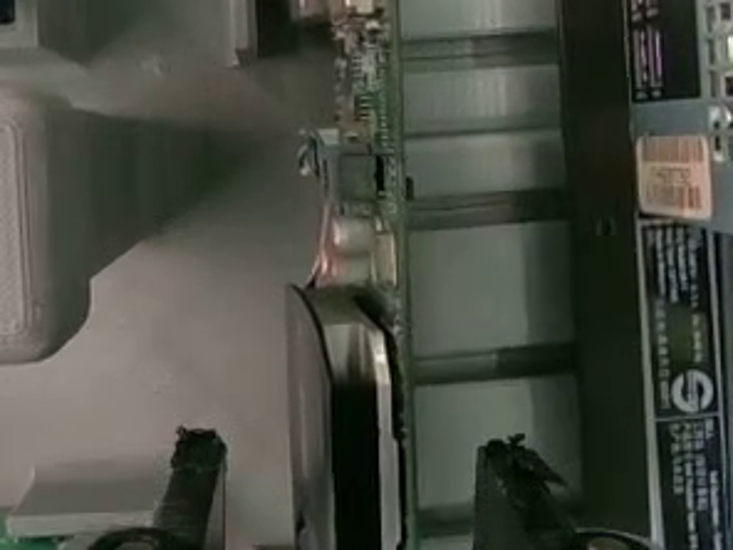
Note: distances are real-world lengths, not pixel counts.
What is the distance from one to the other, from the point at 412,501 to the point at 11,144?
0.10 metres

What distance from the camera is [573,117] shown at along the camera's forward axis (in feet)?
0.76

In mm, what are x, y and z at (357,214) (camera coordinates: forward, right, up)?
(170, -2, 11)

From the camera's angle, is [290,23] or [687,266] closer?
[290,23]

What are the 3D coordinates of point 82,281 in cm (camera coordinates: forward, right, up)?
(11.0, -3.2, -0.1)

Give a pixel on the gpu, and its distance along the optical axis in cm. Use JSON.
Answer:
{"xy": [357, 402], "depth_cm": 16.9}

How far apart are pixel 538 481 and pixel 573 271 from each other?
0.11m

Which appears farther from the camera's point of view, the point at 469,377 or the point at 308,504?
the point at 469,377

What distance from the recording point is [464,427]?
0.844 ft

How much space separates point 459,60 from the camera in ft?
0.80

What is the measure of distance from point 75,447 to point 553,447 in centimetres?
12.1

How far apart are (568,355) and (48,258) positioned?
0.18 metres

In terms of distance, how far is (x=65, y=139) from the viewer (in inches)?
4.13

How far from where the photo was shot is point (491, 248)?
0.25 meters

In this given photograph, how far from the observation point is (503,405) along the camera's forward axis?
25.7 centimetres

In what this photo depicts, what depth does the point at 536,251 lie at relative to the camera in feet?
0.82

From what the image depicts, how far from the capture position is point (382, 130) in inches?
6.54

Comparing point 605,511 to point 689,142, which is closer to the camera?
point 689,142
